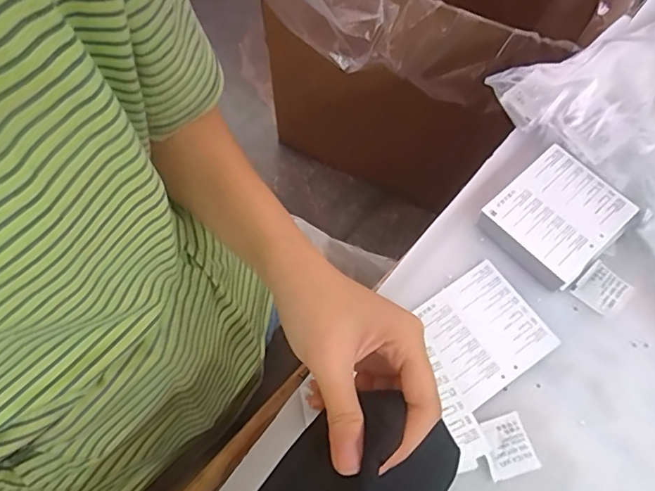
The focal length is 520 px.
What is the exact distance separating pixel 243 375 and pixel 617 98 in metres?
0.395

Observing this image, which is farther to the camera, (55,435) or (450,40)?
(450,40)

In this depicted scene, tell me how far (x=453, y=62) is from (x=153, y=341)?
722 mm

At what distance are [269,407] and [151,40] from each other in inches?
11.04

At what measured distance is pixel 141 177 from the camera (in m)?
0.286

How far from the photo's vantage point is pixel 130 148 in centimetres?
27.2

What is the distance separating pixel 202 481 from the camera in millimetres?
391

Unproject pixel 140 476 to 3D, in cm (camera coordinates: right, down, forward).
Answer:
(-15.3, 18.9, 41.7)

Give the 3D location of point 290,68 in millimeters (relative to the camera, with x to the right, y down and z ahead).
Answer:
(-106, -496, 1452)

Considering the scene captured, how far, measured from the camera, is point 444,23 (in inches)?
32.97

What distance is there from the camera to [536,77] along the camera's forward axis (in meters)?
0.513

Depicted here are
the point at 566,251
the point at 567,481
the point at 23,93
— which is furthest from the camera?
the point at 566,251

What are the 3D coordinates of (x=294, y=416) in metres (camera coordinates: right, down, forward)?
(-0.026, 0.133, 0.402)

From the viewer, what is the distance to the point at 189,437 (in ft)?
1.412

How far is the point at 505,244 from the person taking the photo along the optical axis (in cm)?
46.4

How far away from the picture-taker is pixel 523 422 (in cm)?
41.1

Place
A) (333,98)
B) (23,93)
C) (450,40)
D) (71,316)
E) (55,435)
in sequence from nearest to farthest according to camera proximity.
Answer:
1. (23,93)
2. (71,316)
3. (55,435)
4. (450,40)
5. (333,98)

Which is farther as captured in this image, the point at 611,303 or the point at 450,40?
the point at 450,40

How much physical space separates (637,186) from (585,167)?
0.043 m

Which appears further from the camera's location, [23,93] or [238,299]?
[238,299]

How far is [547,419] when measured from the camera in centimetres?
41.3

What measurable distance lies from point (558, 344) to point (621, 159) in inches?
6.39

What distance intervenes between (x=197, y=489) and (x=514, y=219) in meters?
0.338
